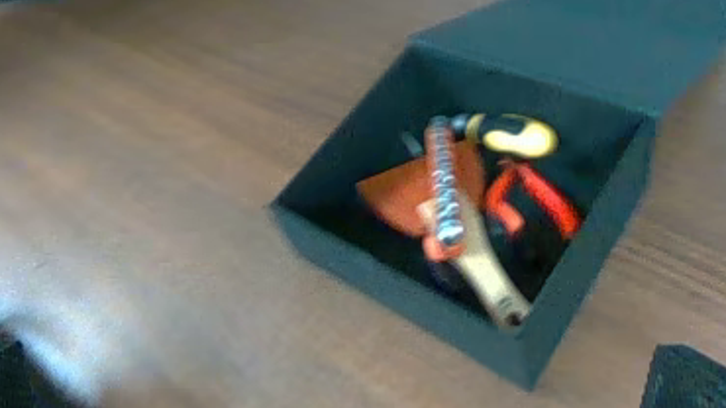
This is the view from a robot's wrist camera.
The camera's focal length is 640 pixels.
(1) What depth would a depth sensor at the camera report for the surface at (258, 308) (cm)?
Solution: 50.3
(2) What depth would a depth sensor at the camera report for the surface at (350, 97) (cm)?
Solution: 61.1
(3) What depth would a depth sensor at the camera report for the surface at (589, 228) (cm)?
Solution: 39.0
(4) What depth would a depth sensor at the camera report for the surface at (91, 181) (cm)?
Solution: 63.5
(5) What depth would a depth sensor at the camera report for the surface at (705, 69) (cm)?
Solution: 52.2
